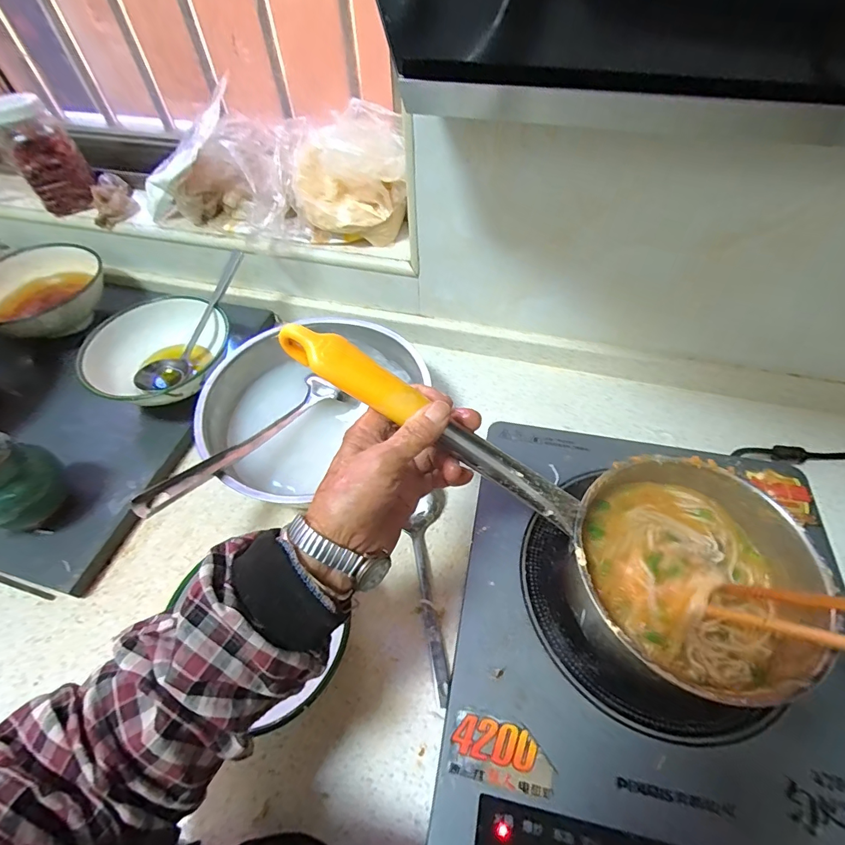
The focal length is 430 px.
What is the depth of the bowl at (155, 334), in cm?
58.6
